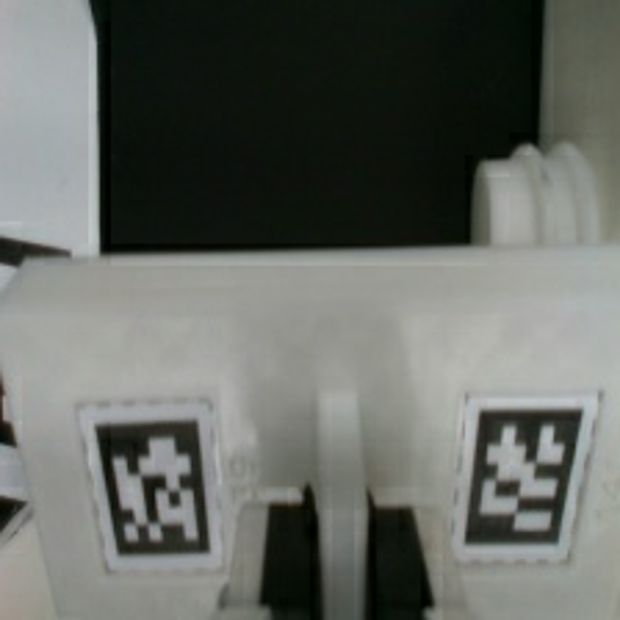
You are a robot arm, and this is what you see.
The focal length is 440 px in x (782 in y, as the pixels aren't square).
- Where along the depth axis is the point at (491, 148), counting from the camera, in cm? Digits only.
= 14.5
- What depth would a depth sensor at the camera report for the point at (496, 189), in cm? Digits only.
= 11.7
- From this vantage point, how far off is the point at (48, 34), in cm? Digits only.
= 14.9
